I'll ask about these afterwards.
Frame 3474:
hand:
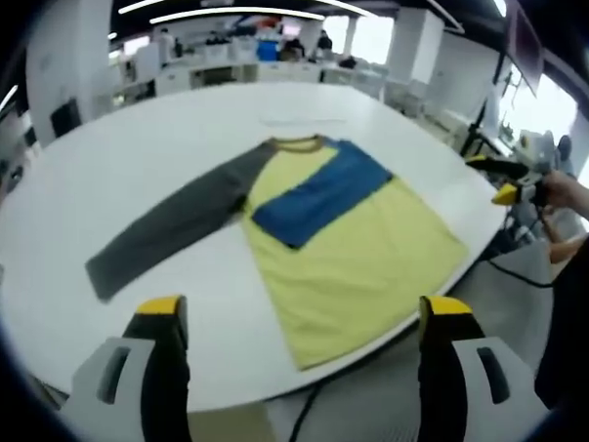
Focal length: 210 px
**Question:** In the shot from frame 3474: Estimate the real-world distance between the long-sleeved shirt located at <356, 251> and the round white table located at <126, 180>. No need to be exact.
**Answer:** I'd say 475 mm.

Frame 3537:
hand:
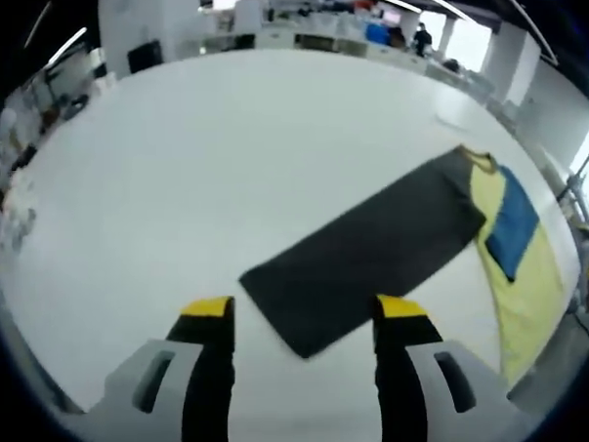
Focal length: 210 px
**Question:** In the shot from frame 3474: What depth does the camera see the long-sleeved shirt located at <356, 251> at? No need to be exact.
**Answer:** Roughly 287 mm.

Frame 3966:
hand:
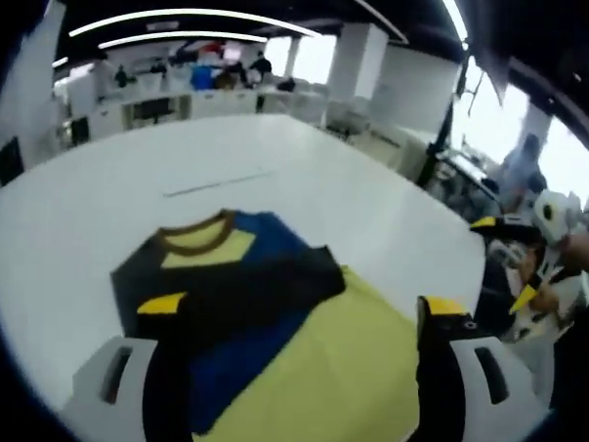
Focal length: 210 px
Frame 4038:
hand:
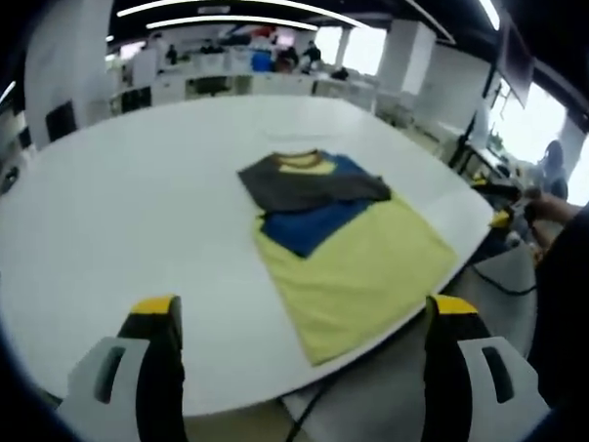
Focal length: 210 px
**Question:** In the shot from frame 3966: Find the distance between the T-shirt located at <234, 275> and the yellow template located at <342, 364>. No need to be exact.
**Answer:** Somewhere around 181 mm.

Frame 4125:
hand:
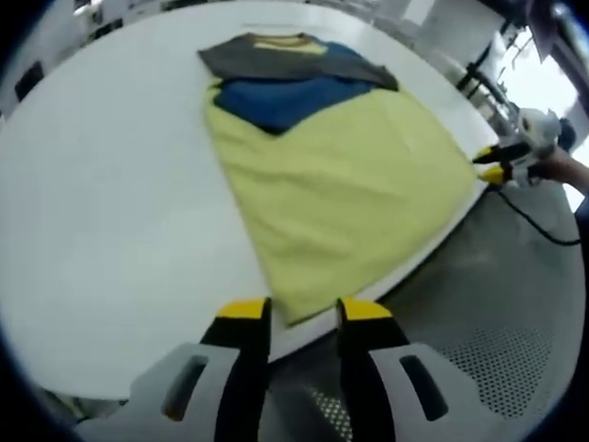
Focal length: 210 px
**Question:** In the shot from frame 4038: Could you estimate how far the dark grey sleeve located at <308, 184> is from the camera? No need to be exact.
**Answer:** I'd say 434 mm.

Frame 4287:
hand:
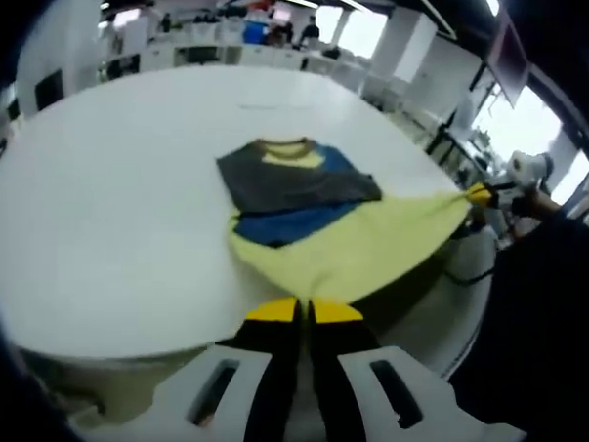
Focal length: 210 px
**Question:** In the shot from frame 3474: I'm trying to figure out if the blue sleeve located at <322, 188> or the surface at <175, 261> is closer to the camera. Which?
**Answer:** The surface at <175, 261> is in front.

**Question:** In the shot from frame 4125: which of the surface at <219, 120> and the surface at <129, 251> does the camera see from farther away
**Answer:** Farther: the surface at <219, 120>

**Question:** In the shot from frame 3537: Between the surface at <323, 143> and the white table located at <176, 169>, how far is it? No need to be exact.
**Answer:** Looks like 209 mm.

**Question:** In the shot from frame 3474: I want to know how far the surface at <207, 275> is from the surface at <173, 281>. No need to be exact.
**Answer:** I get 48 mm.

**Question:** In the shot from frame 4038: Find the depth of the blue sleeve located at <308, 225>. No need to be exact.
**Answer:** About 344 mm from the camera.

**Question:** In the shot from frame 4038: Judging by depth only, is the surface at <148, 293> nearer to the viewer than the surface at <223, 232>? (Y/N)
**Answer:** Y

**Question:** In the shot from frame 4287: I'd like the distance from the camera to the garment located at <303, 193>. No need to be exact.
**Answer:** Maybe 375 mm.

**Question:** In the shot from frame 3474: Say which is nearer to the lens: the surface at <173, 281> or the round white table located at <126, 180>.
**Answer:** It's the surface at <173, 281>.

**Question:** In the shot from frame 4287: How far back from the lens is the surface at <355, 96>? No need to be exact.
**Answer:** The surface at <355, 96> sits about 1002 mm away.

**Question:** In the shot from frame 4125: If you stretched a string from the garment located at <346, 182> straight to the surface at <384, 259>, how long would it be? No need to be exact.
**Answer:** roughly 70 mm

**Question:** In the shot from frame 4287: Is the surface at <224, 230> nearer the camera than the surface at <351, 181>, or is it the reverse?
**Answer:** That's the surface at <224, 230>.

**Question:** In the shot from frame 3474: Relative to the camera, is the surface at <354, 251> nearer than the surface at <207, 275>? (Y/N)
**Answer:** N

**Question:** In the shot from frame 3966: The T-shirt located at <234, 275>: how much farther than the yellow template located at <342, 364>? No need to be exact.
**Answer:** 70 mm farther.

